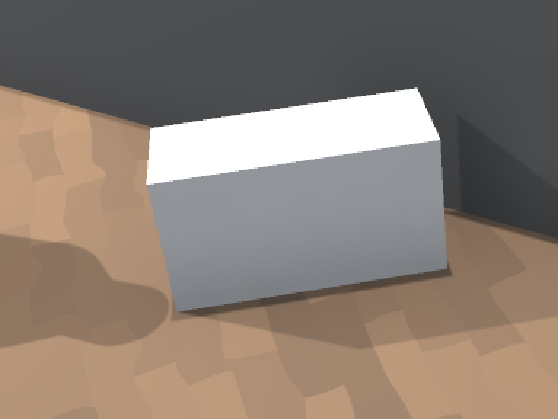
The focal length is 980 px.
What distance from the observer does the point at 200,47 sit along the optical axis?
0.480 meters

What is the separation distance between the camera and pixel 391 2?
1.297 ft

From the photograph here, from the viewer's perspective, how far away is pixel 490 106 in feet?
1.289

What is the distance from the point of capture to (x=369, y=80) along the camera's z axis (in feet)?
1.394

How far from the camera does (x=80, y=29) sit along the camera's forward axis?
1.744 ft

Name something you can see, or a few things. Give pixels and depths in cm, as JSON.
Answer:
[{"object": "block", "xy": [297, 198], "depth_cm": 37.7}]

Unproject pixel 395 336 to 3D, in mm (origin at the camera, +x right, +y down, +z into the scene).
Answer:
(44, 48, 372)

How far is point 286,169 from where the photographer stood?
36.9 centimetres

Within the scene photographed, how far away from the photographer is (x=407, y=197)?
0.380m

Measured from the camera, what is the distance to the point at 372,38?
411mm
